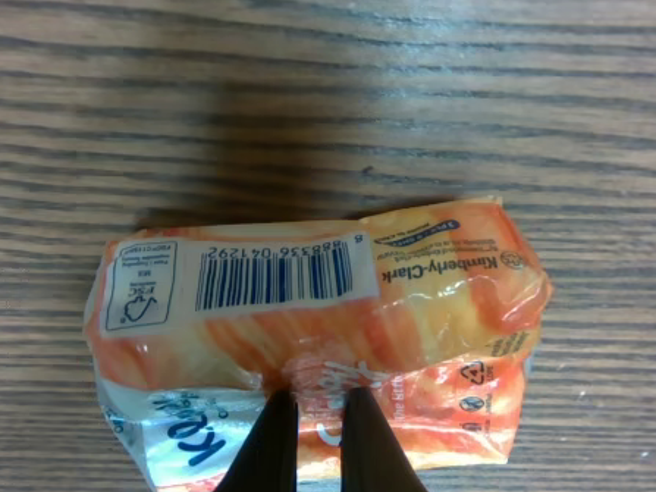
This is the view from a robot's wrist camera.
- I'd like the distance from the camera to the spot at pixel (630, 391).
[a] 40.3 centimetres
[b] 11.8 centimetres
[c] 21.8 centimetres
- b
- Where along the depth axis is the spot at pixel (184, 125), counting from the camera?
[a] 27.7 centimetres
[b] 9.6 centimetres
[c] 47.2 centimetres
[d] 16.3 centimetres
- b
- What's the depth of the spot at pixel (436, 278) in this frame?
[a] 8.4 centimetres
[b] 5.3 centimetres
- a
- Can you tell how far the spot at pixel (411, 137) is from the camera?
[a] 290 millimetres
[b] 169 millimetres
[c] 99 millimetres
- c
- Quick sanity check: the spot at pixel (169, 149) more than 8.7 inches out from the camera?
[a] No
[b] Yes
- a
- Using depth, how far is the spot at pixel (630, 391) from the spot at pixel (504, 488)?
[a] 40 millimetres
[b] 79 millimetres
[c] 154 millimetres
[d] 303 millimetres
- a
